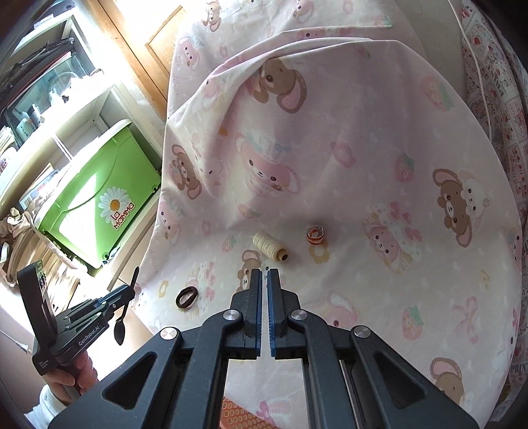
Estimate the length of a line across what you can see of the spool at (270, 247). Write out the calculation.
True span: about 5.1 cm
Edge pixels: (254, 235), (286, 259)
Span in the image = sqrt((286 - 254)^2 + (259 - 235)^2) = 40 px
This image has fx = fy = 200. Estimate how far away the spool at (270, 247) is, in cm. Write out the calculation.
Distance = focal length * true span / span in the image = 200 * 5.1 / 40 = 25.5 cm
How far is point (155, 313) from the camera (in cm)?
27.7
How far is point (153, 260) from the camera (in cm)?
33.5
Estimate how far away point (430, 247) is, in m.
0.160
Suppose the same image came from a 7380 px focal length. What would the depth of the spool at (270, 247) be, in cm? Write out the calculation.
Distance = focal length * true span / span in the image = 7380 * 5.1 / 40 = 941.0 cm
